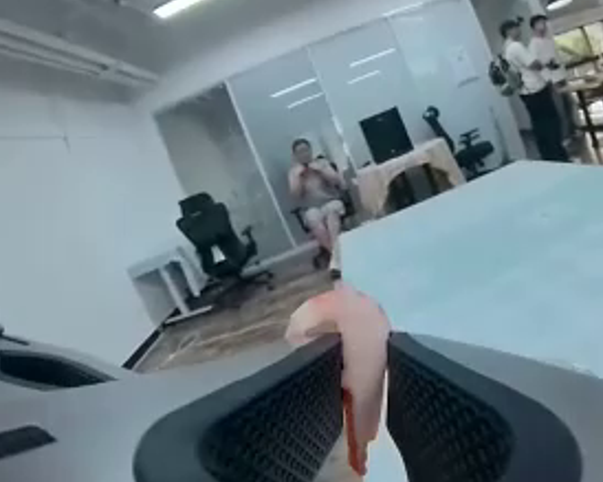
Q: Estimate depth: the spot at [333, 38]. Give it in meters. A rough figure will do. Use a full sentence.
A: Along the camera's viewing axis, the spot at [333, 38] is 3.3 metres out.
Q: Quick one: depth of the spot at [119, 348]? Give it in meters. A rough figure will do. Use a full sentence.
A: The camera sees the spot at [119, 348] at a depth of 2.8 metres.
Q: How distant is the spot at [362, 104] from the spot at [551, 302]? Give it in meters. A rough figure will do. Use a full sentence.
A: The vector from the spot at [551, 302] to the spot at [362, 104] has a length of 3.5 metres.
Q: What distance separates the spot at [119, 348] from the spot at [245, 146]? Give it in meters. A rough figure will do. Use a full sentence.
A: A string stretched from the spot at [119, 348] to the spot at [245, 146] would measure 2.4 metres.
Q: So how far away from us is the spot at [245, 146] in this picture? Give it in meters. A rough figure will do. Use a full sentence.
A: In this image, the depth of the spot at [245, 146] is roughly 3.9 metres.
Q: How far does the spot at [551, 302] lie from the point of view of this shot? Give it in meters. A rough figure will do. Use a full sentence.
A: The range from the camera to the spot at [551, 302] is 0.4 metres.
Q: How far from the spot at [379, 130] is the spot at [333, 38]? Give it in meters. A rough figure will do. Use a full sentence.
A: The spot at [333, 38] and the spot at [379, 130] are 1.4 metres apart.
